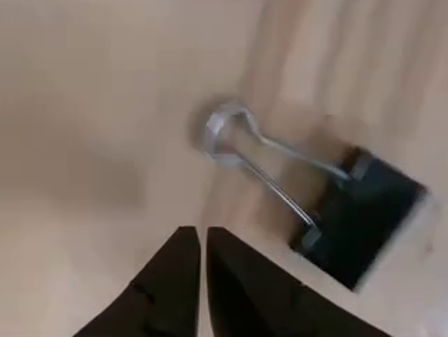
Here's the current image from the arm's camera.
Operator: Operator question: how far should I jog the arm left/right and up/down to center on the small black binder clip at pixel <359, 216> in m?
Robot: 0.039 m to the right, then 0.003 m up.
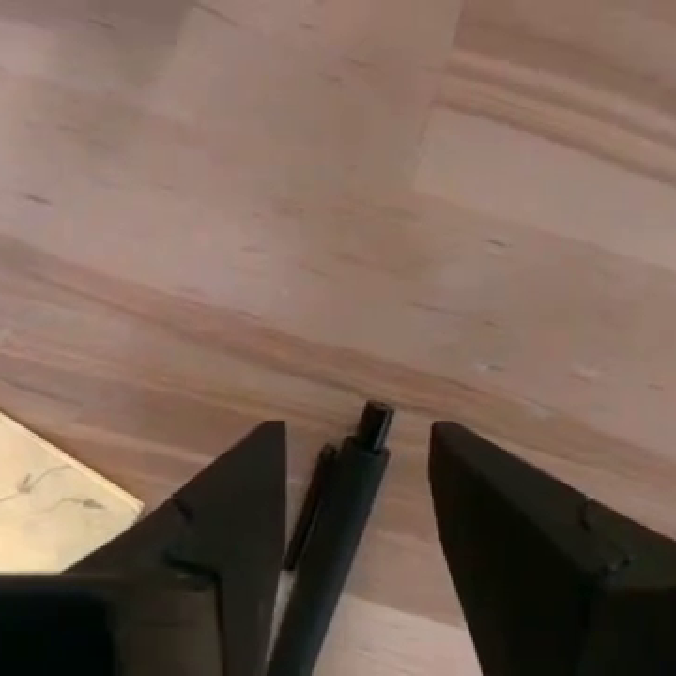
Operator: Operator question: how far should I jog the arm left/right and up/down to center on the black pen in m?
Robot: 0.007 m to the left, then 0.026 m down.
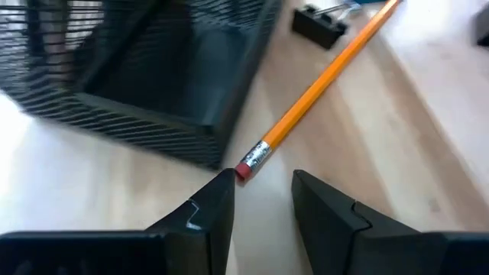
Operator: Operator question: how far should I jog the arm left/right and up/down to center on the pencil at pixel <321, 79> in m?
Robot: 0.030 m to the right, then 0.041 m up.
